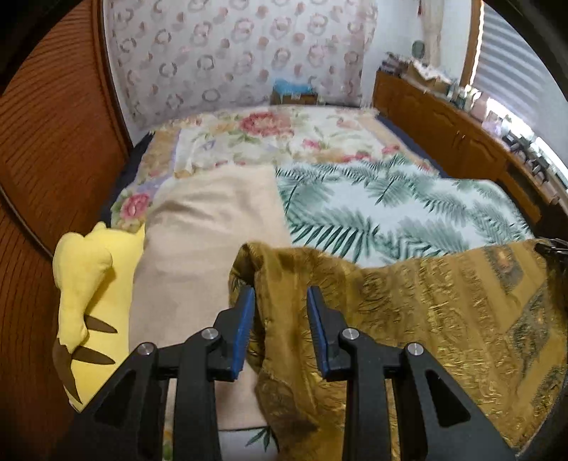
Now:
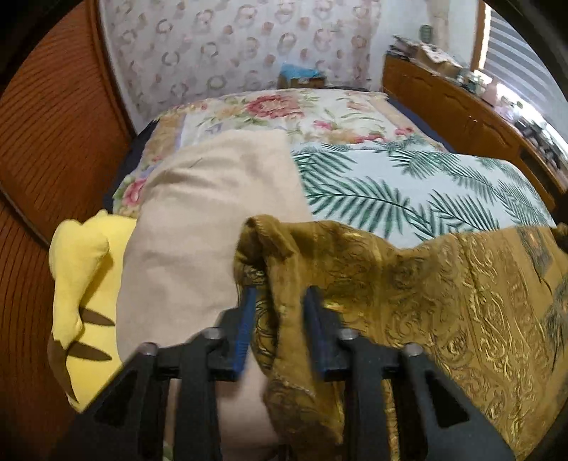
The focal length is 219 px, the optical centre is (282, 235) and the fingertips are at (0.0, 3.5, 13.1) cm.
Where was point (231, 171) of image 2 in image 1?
[226, 205]
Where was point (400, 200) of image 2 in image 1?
[371, 229]
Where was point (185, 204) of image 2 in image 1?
[188, 232]
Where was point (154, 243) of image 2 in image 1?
[162, 263]
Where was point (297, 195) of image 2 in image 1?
[281, 227]
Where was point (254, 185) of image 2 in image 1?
[245, 218]
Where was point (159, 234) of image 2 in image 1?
[166, 256]
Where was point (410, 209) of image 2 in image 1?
[379, 236]
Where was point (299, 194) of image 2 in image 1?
[282, 227]
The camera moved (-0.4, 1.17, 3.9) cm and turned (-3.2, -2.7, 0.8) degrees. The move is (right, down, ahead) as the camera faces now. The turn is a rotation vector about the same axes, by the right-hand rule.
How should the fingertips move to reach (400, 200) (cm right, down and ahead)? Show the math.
Match in image 1: (371, 229)
Lens distortion: too large to triangulate
Estimated depth ≈ 19.2 cm
Right of the camera ≈ 11.7 cm
Down from the camera ≈ -3.4 cm
From the fingertips = (right, down, depth) − fingertips = (11.7, -3.4, 19.2) − (0.0, 3.5, 13.1) = (11.7, -6.9, 6.1) cm
Between the fingers? no
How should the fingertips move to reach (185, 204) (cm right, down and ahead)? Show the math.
Match in image 1: (188, 232)
Lens distortion: too large to triangulate
Estimated depth ≈ 15.4 cm
Right of the camera ≈ -7.3 cm
Down from the camera ≈ -2.3 cm
From the fingertips = (right, down, depth) − fingertips = (-7.3, -2.3, 15.4) − (0.0, 3.5, 13.1) = (-7.3, -5.8, 2.3) cm
Between the fingers? no
